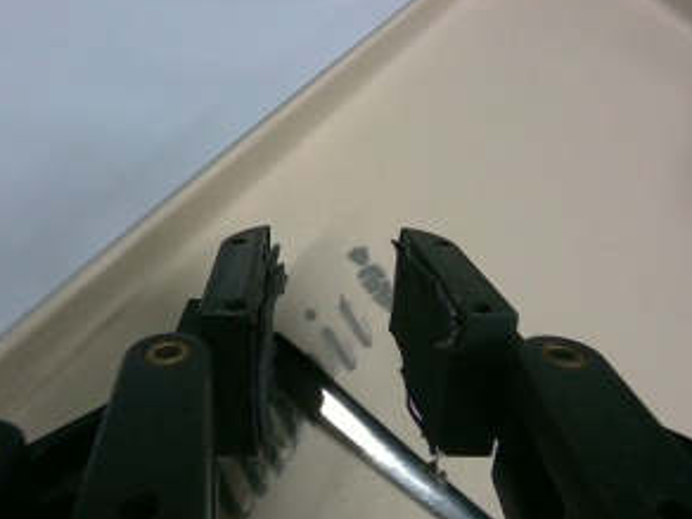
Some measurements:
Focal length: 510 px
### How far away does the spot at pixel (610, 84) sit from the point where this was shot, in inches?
around 8.9 in

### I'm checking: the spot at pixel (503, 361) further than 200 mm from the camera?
no

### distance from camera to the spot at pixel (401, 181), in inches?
around 6.1 in

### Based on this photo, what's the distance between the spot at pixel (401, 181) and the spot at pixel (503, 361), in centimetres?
around 8.9 cm

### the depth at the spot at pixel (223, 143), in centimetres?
around 13.9 cm

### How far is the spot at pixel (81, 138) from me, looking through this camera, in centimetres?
around 12.2 cm

